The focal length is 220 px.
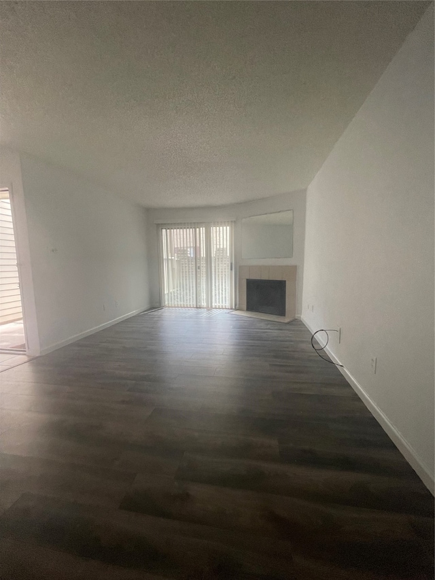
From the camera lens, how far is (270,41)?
52.4 inches

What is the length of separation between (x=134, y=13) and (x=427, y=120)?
165cm

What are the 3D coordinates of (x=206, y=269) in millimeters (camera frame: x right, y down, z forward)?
(-278, -505, 5508)

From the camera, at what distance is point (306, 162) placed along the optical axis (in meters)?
3.01

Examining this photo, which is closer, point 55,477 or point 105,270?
point 55,477

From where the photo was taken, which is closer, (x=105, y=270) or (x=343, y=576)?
(x=343, y=576)

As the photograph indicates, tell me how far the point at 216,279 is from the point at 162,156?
3172 millimetres

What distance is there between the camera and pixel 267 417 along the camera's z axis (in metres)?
1.67

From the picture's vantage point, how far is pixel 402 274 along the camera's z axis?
135 cm

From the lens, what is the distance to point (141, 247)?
17.5ft

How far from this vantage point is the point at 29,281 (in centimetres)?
280

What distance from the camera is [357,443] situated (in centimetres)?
141

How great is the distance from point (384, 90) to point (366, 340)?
1806 mm

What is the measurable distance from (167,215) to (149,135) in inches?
127

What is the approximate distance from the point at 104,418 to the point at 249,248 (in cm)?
420

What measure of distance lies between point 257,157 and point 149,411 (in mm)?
3036

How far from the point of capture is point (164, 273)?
18.8ft

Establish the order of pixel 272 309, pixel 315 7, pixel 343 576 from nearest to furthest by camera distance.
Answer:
1. pixel 343 576
2. pixel 315 7
3. pixel 272 309

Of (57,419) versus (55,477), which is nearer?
(55,477)

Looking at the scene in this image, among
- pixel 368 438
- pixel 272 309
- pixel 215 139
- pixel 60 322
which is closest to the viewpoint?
pixel 368 438

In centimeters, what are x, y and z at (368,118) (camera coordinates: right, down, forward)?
(120, -136, 177)

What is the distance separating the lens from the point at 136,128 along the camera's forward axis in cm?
216

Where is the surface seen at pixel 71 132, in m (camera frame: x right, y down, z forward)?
(-1.47, -1.59, 2.25)
